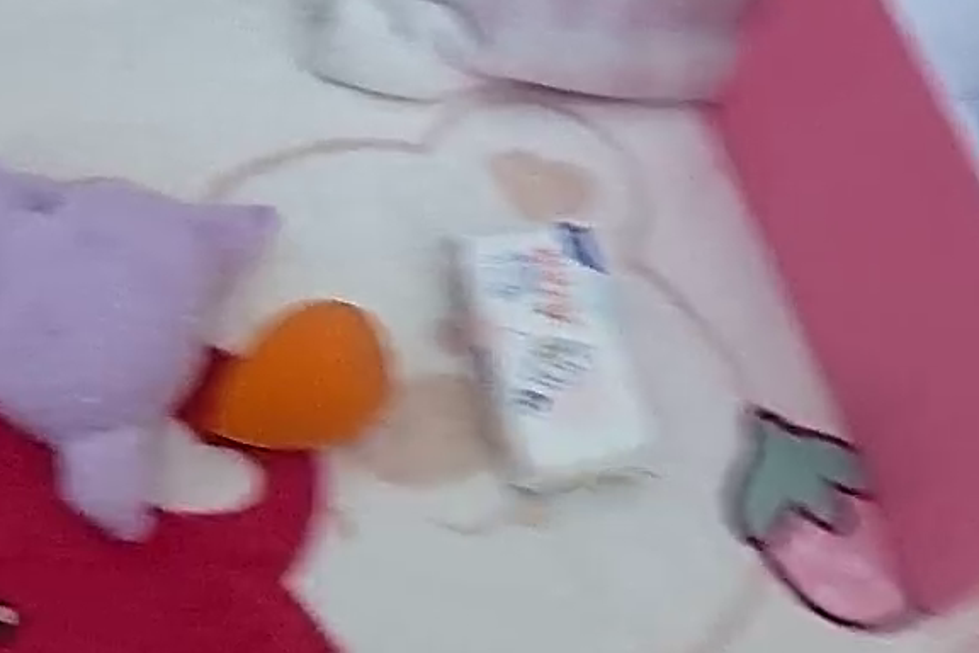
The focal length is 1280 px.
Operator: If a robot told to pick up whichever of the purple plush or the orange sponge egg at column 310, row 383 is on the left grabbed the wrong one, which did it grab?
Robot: The orange sponge egg.
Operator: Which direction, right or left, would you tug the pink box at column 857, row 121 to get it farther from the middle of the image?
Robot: Right.
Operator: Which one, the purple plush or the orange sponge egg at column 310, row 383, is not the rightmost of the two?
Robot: The purple plush.
